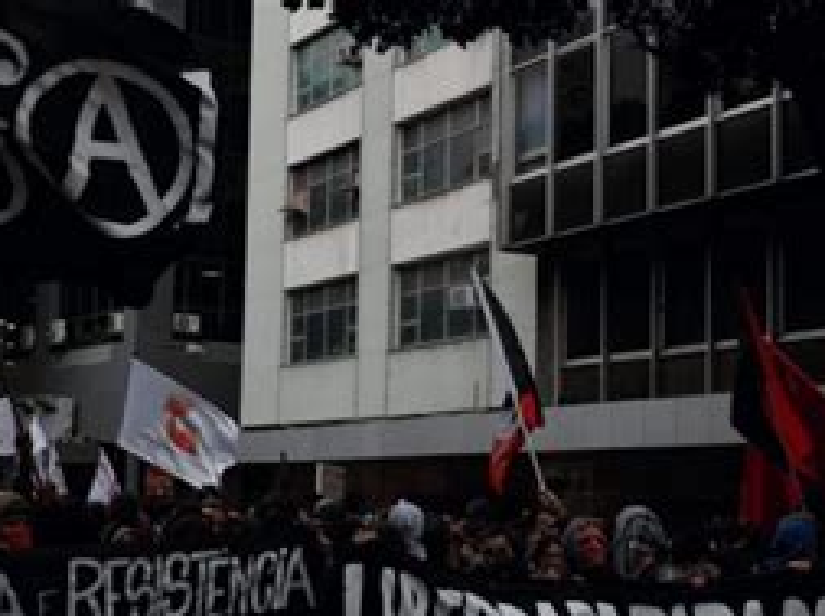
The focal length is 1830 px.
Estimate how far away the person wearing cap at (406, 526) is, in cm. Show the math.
Opposite edges: (405, 498), (407, 556)
Physical size ≈ 36.3 cm
Size in pixels = √((407 - 405)² + (556 - 498)²) = 58 px
Depth = focal length · physical size / size in pixels = 1830 · 36.3 / 58 = 1145.3 cm
